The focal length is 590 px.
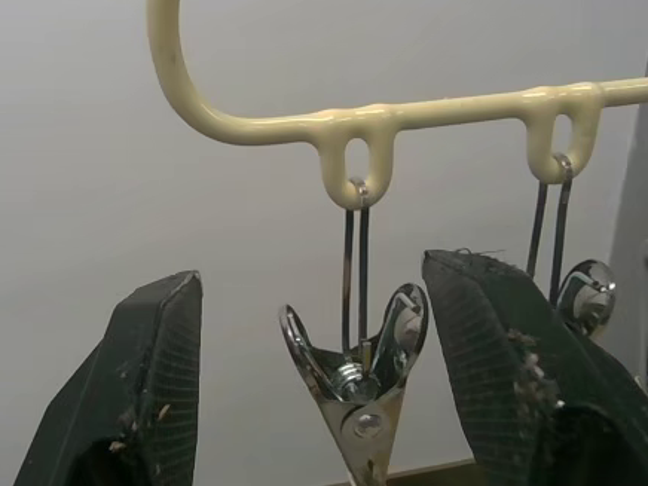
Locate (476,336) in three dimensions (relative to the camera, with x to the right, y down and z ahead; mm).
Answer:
(21, 13, 83)

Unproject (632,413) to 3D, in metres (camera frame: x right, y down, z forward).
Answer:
(0.034, 0.019, 0.067)

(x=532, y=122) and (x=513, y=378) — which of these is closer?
(x=513, y=378)

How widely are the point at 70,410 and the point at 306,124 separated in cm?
9.5

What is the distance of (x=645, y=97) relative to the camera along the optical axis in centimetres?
15.9

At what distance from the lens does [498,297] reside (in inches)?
3.21

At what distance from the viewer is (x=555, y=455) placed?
6.7 centimetres

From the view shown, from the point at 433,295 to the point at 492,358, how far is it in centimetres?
3.9

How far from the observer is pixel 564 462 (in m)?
0.068

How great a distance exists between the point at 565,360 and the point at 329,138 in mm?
91

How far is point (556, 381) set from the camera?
68 millimetres

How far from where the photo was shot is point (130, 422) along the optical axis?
0.063 m

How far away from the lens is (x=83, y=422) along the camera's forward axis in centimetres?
6.4

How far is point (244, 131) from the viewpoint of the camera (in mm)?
137

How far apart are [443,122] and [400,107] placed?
0.043 feet

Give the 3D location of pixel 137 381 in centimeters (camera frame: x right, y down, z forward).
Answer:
(-2.2, 1.6, 6.8)

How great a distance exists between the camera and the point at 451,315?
0.324 ft

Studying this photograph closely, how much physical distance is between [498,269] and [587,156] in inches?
3.48
